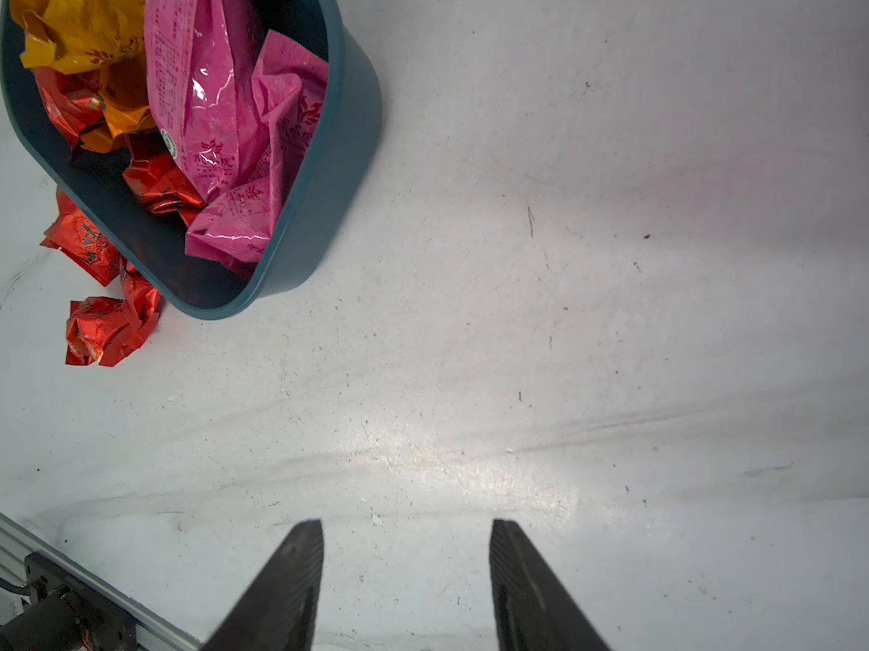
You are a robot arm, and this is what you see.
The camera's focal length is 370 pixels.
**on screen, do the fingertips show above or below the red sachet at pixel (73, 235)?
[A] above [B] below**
B

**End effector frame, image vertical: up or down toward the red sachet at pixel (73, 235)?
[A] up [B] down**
A

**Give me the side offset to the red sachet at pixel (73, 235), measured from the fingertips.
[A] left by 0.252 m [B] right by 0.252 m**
A

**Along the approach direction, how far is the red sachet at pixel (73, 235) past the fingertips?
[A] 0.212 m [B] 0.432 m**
A

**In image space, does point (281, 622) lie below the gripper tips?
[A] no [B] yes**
B

